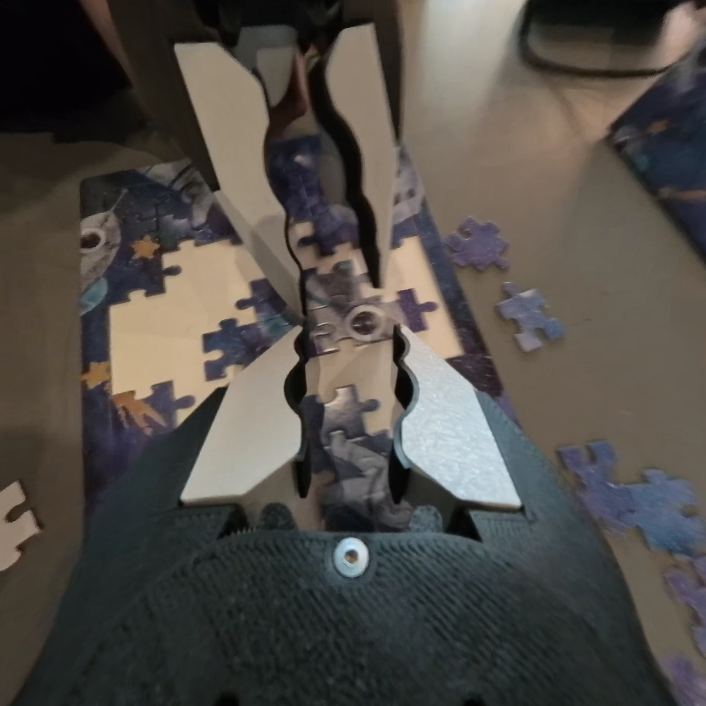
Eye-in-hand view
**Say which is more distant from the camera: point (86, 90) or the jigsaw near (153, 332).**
Point (86, 90) is further away.

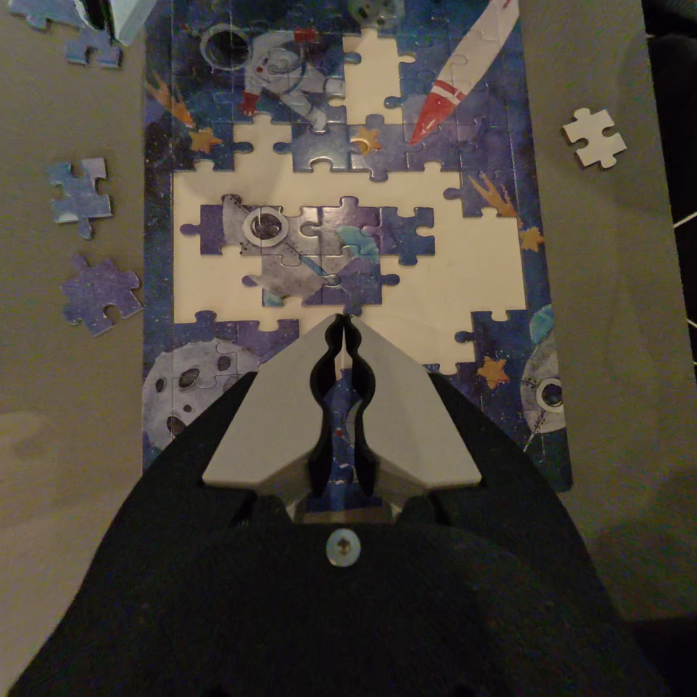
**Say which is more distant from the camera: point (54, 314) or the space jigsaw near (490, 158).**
The space jigsaw near (490, 158) is further away.

